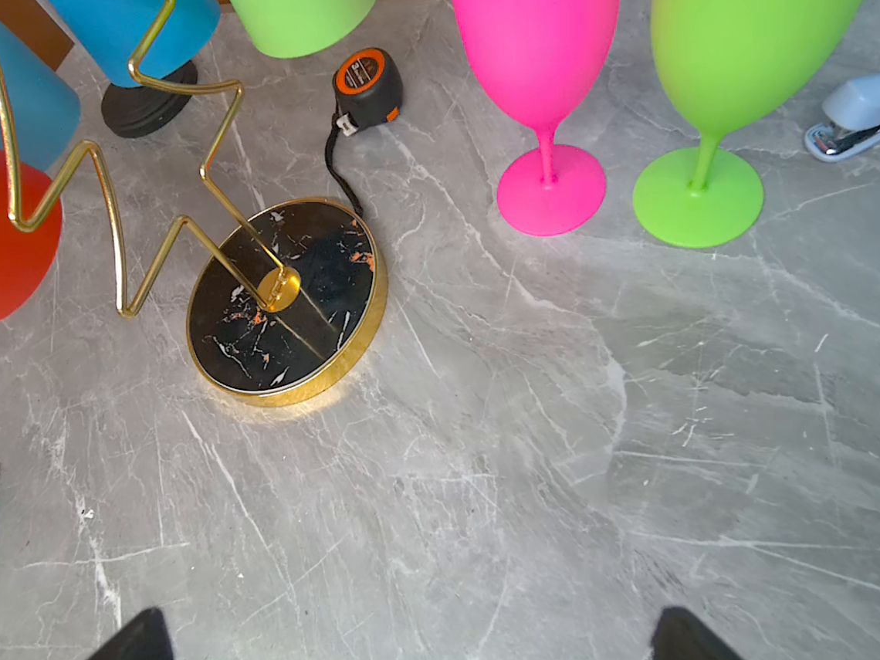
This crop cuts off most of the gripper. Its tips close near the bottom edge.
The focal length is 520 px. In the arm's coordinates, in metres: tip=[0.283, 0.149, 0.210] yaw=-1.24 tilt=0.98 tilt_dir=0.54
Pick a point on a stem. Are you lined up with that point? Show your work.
Stem: at (546, 134)
Where the gripper would land, going straight down: (530, 639)
Error right in the picture ≈ 0.040 m
Error up in the picture ≈ 0.251 m
Picture right, in the arm's axes = (cos(yaw), sin(yaw)) = (cos(-1.24), sin(-1.24)) = (0.325, -0.946)
Picture up, in the arm's axes = (-sin(yaw), cos(yaw)) = (0.946, 0.325)
Move = error right · picture right + error up · picture up = 0.040 · (0.325, -0.946) + 0.251 · (0.946, 0.325) = (0.250, 0.044) m
New position = tip + move = (0.283, 0.149) + (0.250, 0.044) = (0.533, 0.193) m
Distance to move = √(0.250² + 0.044²) = 0.254 m
Lined up (within 0.02 m)? 0.254 ≥ 0.02, so no
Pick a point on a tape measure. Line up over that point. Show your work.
Tape measure: at (365, 83)
Where the gripper would land, going straight down: (530, 639)
Error right in the picture ≈ -0.092 m
Error up in the picture ≈ 0.370 m
Picture right, in the arm's axes = (cos(yaw), sin(yaw)) = (cos(-1.24), sin(-1.24)) = (0.325, -0.946)
Picture up, in the arm's axes = (-sin(yaw), cos(yaw)) = (0.946, 0.325)
Move = error right · picture right + error up · picture up = -0.092 · (0.325, -0.946) + 0.370 · (0.946, 0.325) = (0.320, 0.207) m
New position = tip + move = (0.283, 0.149) + (0.320, 0.207) = (0.603, 0.356) m
Distance to move = √(0.320² + 0.207²) = 0.381 m
Lined up before the move (within 0.02 m)? 0.381 ≥ 0.02, so no
